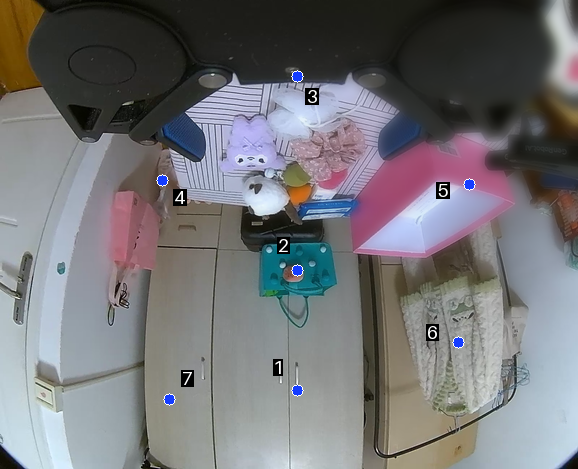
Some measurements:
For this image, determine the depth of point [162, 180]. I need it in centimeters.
The depth is 121.7 cm.
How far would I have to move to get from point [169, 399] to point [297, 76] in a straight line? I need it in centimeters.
I'd say 135.2 cm.
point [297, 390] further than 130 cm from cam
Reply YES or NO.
NO
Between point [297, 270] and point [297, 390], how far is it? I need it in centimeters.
Straight line: 55.6 cm.
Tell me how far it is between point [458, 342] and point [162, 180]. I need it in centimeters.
~156.0 cm
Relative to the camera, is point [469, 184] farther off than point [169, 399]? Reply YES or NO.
NO
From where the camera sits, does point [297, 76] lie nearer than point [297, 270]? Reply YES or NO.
YES
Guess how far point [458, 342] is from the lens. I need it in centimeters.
Approximately 88.3 cm.
